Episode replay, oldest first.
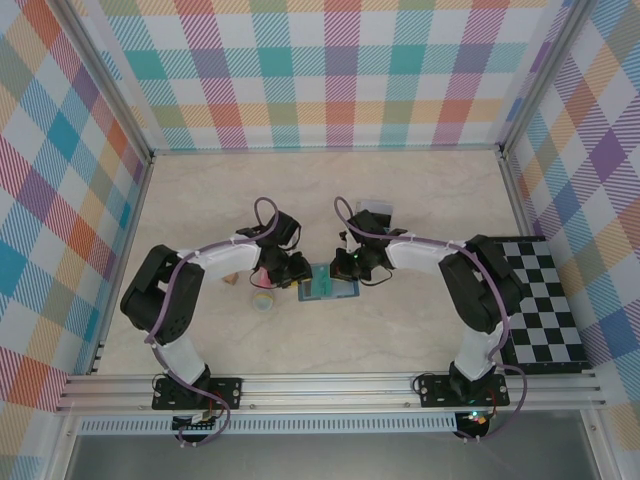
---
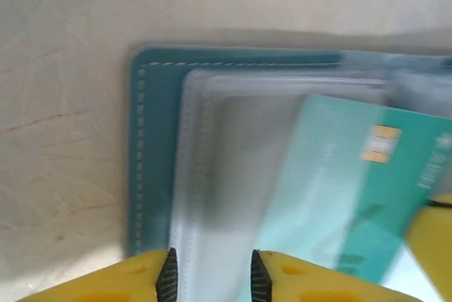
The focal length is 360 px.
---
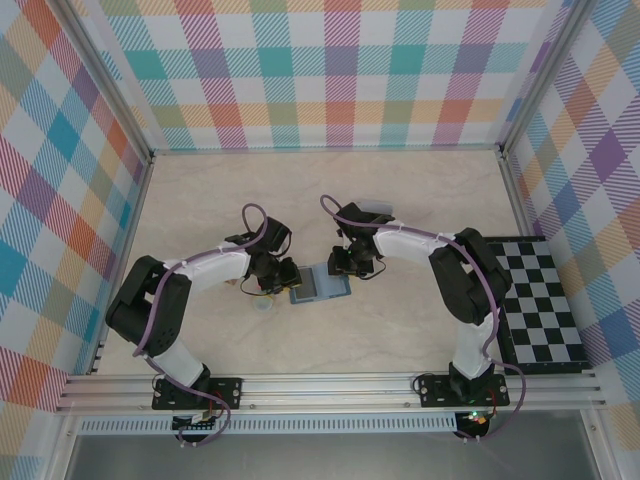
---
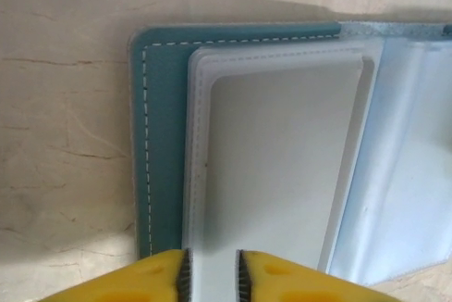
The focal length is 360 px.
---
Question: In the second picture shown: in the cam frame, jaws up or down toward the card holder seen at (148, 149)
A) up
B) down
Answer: A)

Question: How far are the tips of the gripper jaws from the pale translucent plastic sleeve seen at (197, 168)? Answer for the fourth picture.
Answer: 2.8 cm

